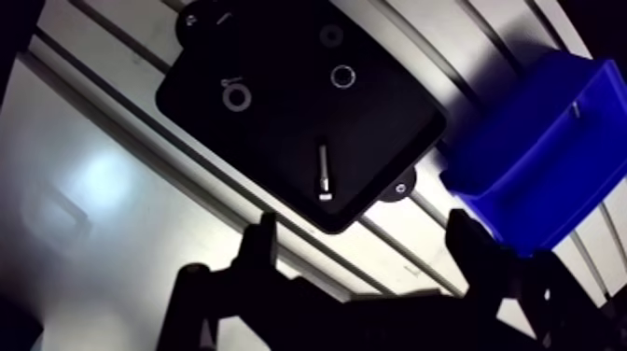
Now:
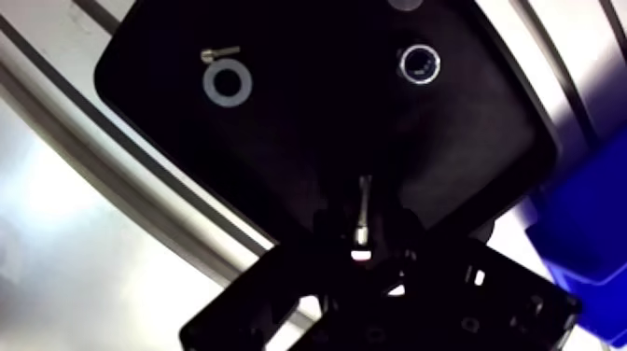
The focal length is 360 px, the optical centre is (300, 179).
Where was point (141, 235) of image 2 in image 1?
[184, 200]
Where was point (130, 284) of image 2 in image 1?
[174, 242]
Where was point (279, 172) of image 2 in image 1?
[271, 149]
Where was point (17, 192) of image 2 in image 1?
[89, 182]
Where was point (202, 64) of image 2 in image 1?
[221, 87]
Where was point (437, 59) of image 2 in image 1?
[352, 72]
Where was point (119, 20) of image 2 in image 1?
[169, 64]
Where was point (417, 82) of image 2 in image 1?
[342, 87]
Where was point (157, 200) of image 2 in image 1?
[194, 176]
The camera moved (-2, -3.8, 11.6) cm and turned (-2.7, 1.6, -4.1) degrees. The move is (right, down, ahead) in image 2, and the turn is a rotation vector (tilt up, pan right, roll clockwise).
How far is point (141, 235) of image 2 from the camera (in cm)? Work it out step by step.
In image 1: (184, 200)
Lens distortion: too large to triangulate
Estimated depth ≈ 20.3 cm
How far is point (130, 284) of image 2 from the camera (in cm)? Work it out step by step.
In image 1: (174, 242)
Lens distortion: too large to triangulate
Estimated depth ≈ 23.0 cm
